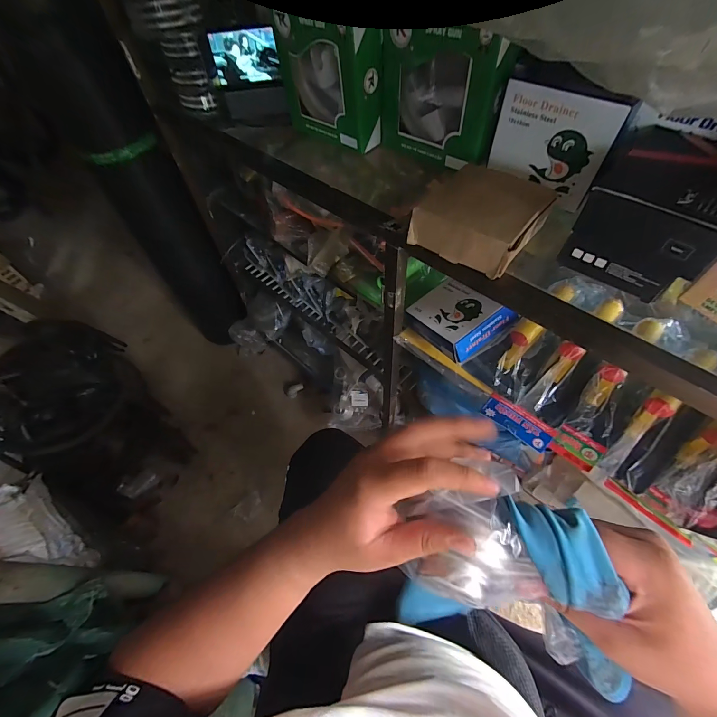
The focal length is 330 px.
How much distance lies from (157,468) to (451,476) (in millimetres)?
1322

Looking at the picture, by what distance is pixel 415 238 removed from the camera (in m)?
0.432

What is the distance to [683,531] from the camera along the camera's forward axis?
445mm

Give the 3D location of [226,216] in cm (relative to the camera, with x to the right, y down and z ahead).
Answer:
(-40.7, -43.8, 103.5)

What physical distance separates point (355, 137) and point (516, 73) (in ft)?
0.836

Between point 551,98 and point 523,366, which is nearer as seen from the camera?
point 551,98

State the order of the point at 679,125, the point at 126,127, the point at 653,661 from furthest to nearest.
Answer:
the point at 126,127
the point at 679,125
the point at 653,661

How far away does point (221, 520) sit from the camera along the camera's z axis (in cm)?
109.5

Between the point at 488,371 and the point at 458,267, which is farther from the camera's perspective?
the point at 488,371

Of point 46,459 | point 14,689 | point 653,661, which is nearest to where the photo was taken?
point 653,661

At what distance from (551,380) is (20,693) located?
0.998m

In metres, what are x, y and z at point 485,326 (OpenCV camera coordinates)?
(0.206, -0.052, 0.543)

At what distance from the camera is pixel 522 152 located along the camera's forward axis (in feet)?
1.478

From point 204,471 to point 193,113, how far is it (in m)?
1.040

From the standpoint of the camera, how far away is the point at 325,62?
20.26 inches

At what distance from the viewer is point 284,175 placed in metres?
0.581

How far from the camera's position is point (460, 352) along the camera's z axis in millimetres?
546

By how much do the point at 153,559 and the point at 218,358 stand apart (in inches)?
30.65

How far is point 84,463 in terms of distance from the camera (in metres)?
1.073

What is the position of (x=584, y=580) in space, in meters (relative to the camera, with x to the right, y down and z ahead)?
(0.133, 0.130, 0.196)

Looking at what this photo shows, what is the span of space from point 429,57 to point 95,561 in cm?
123.1

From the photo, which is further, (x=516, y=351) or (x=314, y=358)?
(x=314, y=358)

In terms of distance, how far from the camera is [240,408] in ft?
4.344
